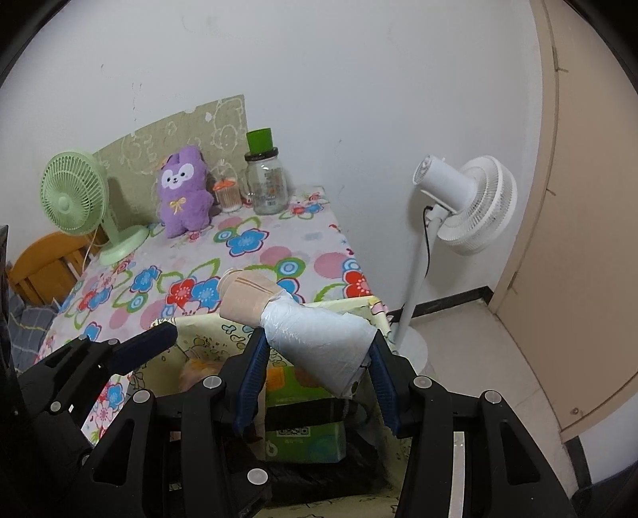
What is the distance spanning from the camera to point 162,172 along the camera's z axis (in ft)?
1.575

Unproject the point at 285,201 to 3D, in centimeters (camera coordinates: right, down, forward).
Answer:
(-6.9, -15.8, 52.0)

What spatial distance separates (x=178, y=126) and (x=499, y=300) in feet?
4.901

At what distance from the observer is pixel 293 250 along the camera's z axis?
0.408 m

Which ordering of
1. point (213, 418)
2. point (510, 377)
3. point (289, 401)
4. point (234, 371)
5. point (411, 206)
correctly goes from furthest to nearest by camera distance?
1. point (510, 377)
2. point (411, 206)
3. point (289, 401)
4. point (234, 371)
5. point (213, 418)

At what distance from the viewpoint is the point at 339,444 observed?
12.8cm

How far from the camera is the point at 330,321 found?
109 mm

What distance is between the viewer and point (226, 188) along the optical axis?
0.504 metres

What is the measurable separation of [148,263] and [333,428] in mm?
494

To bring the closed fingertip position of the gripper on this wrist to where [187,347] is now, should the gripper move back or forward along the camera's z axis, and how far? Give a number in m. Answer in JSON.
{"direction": "forward", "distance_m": 0.065}

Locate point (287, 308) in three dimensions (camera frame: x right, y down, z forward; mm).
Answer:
(-14, 17, 114)

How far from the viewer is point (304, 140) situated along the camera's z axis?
0.561 m

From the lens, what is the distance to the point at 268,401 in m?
0.152

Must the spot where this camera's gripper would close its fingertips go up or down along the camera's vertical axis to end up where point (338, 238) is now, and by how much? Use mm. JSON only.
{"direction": "up", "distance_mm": 98}

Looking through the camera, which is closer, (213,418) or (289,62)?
(213,418)

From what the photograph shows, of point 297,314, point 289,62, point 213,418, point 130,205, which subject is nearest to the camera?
point 213,418

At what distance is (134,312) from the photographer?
327 millimetres

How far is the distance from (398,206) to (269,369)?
2.244ft

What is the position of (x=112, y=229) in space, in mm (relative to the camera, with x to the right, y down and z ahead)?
(-540, -115, 474)

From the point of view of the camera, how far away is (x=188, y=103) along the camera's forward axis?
43.7 centimetres

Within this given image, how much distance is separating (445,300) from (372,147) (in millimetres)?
858

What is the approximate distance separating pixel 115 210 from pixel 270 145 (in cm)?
54.2

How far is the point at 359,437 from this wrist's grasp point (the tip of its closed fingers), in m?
0.086

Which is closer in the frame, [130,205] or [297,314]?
[297,314]

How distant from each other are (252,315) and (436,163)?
558 mm

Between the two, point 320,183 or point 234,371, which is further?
point 320,183

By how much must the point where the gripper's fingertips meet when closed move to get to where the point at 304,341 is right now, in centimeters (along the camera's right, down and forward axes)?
(-0.7, -0.7, -2.5)
